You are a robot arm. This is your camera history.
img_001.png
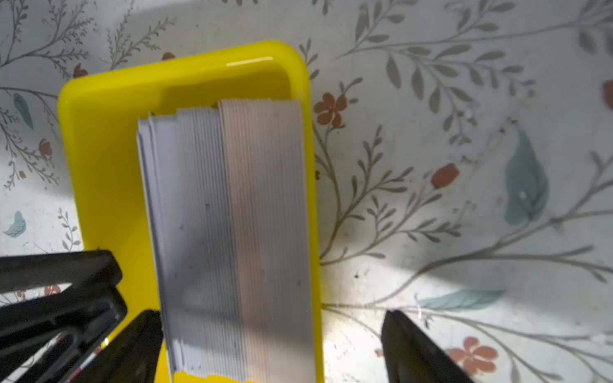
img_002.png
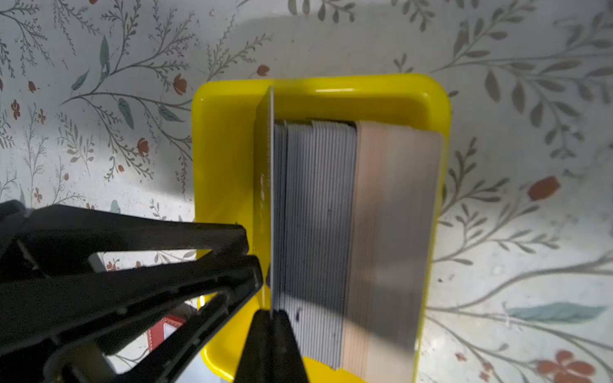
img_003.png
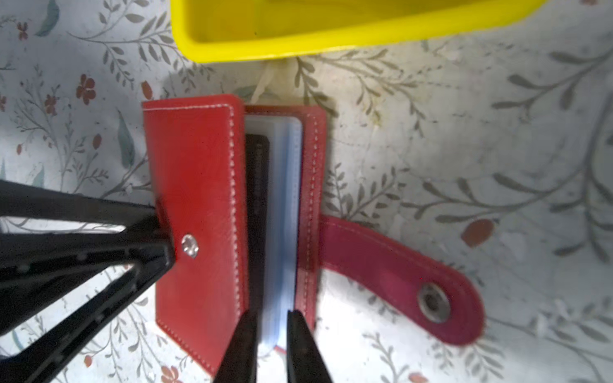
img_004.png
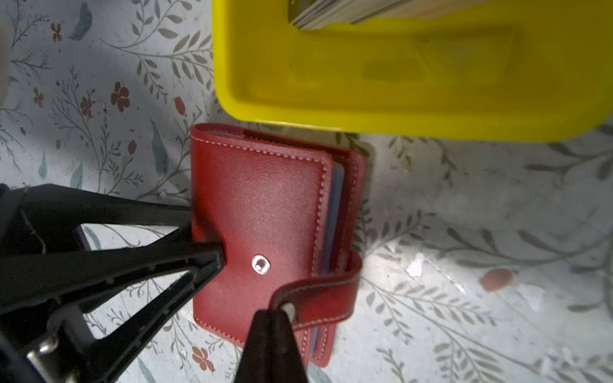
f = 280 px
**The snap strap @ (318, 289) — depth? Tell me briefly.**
4.0 inches, roughly.

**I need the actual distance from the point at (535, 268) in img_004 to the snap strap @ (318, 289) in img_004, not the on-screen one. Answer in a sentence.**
It comes to 3.0 inches.

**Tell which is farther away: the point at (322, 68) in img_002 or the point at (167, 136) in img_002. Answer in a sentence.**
That would be the point at (167, 136) in img_002.

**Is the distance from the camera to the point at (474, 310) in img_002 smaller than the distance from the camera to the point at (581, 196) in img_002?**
no

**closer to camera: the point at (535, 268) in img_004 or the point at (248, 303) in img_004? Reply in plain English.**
The point at (535, 268) in img_004, by the look of it.

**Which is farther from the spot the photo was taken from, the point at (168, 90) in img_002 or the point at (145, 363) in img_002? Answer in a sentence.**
It would be the point at (168, 90) in img_002.

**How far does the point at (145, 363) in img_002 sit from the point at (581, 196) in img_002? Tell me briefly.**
Around 6.5 inches.

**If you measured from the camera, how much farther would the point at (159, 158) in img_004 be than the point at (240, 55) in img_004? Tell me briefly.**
About 2.8 inches further away.

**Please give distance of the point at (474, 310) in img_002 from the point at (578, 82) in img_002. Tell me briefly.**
Looks like 3.5 inches.

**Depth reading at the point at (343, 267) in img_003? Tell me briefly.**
Estimated at 4.7 inches.

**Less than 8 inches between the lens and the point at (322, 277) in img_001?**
yes

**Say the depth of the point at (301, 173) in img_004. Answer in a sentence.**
The depth is 4.1 inches.

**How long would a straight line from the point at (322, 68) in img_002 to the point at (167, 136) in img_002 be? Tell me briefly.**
About 4.3 inches.

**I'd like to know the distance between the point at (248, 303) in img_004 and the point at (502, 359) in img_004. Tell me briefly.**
Around 4.1 inches, point to point.

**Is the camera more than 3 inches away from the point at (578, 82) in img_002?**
yes

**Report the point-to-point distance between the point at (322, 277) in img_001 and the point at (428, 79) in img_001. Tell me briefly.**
About 3.4 inches, straight-line.

